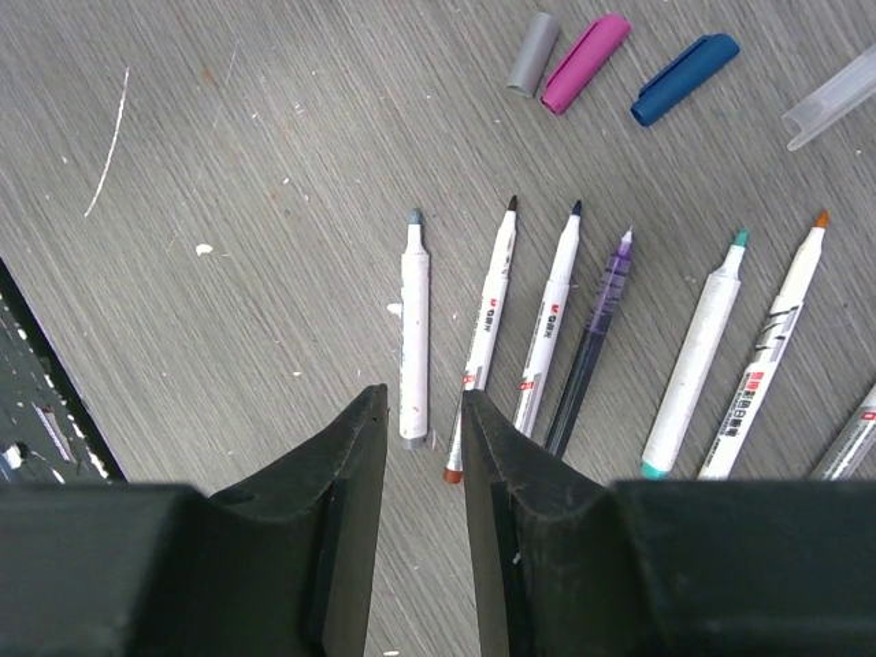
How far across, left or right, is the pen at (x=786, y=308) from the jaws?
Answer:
right: 14.5 cm
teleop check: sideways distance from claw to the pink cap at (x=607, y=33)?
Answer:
right: 7.2 cm
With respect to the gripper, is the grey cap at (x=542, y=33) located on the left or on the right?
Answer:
right
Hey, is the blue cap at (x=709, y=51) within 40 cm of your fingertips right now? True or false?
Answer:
true
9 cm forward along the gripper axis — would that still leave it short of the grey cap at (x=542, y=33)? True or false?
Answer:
true
